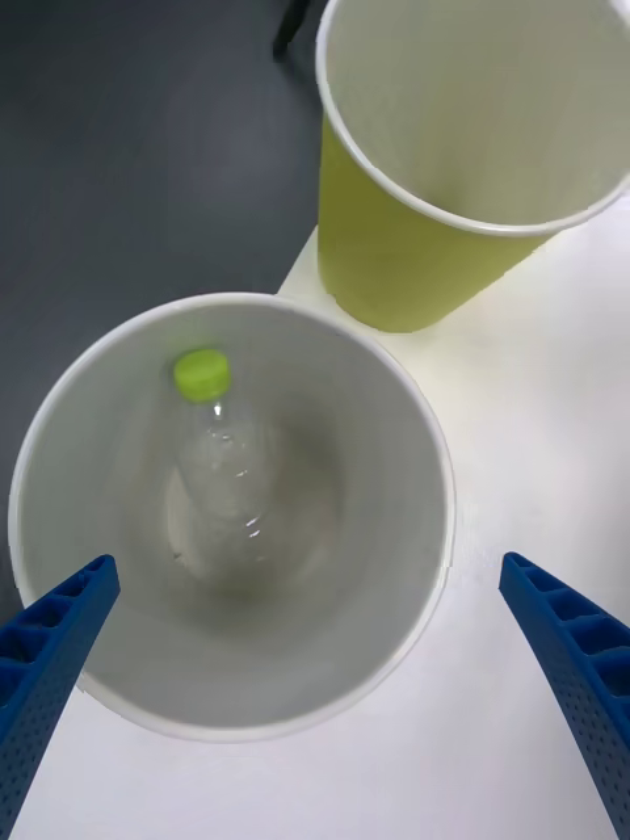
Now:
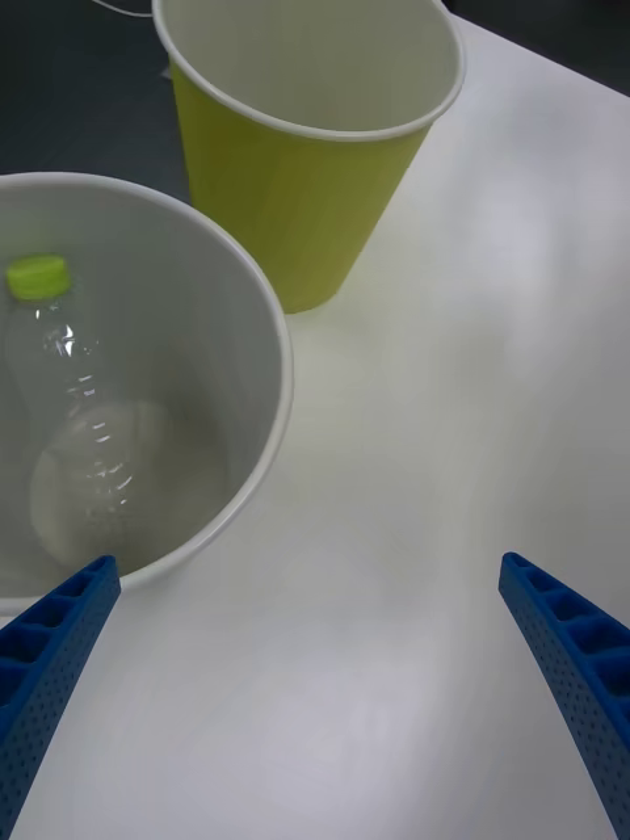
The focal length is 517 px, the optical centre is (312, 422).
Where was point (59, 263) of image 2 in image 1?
[222, 364]
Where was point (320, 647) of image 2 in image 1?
[417, 668]
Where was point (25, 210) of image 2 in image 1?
[199, 324]
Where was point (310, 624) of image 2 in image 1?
hidden
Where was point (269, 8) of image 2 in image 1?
[427, 20]
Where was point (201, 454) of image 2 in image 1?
[319, 488]
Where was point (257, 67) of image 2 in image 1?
[403, 80]
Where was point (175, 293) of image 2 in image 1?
[325, 382]
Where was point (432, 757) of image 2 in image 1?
[509, 772]
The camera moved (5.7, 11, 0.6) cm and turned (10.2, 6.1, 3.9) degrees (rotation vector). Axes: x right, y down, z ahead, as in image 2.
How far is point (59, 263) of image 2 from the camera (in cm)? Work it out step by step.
Match in image 1: (222, 364)
Lens distortion: small
Without the rotation = (222, 364) rotated by (-10.2, -6.1, -3.9) degrees = (164, 464)
Parallax in y = 464 - 263 = 201 px
Pixels from centre = 464 - 422 = 42 px
Depth = (focal length * move down - pixels from centre * move ahead) / parallax = (517 * 11 - 42 * 0.6) / 201 = (5687 - 25.2) / 201 = 5661.8 / 201 = 28.2 cm
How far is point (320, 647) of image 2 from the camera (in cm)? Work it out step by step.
Match in image 1: (417, 668)
Lens distortion: small
Without the rotation = (417, 668) rotated by (-10.2, -6.1, -3.9) degrees = (390, 780)
Parallax in y = 780 - 647 = 133 px
Pixels from centre = 780 - 422 = 358 px
Depth = (focal length * move down - pixels from centre * move ahead) / parallax = (517 * 11 - 358 * 0.6) / 133 = (5687 - 214.8) / 133 = 5472.2 / 133 = 41.1 cm
